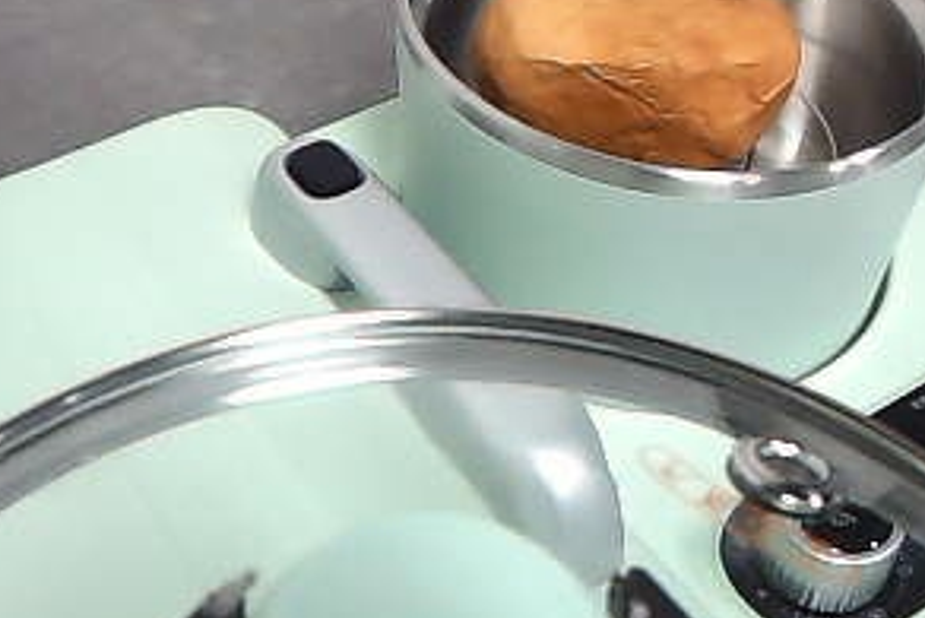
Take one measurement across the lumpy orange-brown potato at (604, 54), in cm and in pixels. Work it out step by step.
Actual span: about 8.8 cm
Opposite edges: (477, 29), (791, 92)
Span in the image = sqrt((791 - 477)^2 + (92 - 29)^2) = 320 px
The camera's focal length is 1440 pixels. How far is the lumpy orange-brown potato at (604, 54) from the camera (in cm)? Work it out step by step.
Distance from the camera = focal length * actual span / span in the image = 1440 * 8.8 / 320 = 39.6 cm
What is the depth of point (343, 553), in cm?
11.2
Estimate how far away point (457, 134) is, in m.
0.376
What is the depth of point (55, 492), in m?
0.344
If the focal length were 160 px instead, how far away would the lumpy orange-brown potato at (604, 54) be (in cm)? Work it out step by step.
Distance from the camera = focal length * actual span / span in the image = 160 * 8.8 / 320 = 4.4 cm
